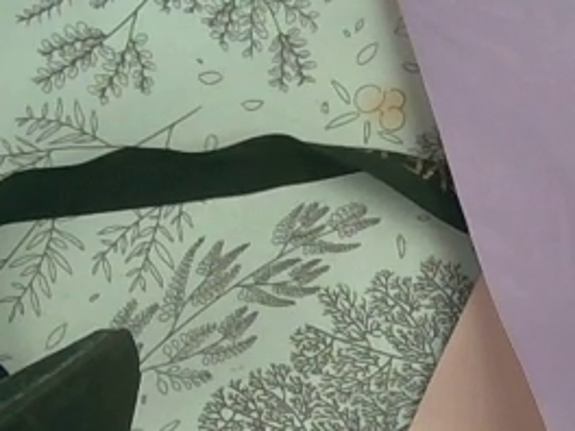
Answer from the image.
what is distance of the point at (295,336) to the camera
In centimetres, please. Approximately 27.2 cm
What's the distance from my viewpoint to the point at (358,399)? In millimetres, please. Approximately 273 mm
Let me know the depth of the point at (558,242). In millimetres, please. Approximately 275 mm
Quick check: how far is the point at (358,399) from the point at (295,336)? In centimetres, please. Approximately 2.9 cm
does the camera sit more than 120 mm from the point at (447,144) Yes
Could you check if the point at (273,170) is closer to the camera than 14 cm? No
